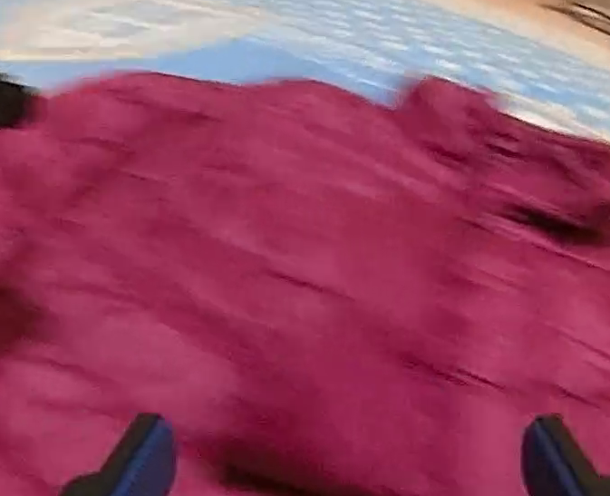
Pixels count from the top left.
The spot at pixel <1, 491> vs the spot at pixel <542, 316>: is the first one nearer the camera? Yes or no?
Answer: yes
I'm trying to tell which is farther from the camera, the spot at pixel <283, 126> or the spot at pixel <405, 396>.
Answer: the spot at pixel <283, 126>
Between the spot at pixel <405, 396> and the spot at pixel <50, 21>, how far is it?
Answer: 25.6 in
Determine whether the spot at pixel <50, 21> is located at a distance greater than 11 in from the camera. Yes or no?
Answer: yes
